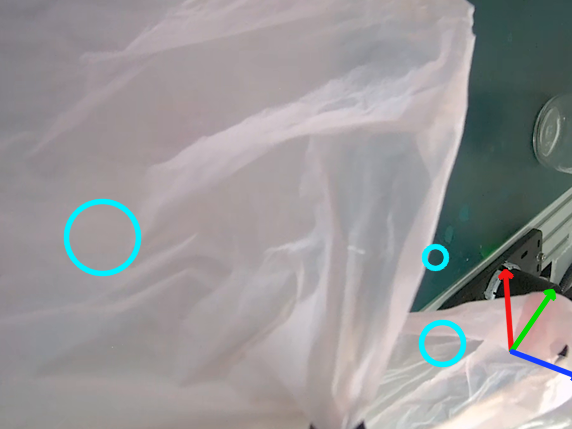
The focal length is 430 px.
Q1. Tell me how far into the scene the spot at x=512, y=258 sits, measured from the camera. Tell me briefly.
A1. That's 0.483m.

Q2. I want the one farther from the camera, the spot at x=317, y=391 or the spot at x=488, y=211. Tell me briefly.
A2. The spot at x=488, y=211 is further.

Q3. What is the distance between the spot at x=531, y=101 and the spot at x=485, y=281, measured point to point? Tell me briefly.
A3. I'd say 0.195m.

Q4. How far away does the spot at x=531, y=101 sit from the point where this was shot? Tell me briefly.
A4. The depth is 0.442m.

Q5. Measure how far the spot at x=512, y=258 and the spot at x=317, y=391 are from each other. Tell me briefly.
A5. Somewhere around 0.473m.

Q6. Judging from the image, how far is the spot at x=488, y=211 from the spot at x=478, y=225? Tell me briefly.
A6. It comes to 0.021m.

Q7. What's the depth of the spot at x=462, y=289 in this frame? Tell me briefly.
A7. Roughly 0.444m.

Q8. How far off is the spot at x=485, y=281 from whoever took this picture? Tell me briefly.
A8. Its depth is about 0.460m.

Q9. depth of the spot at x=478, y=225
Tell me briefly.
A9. 0.436m, roughly.

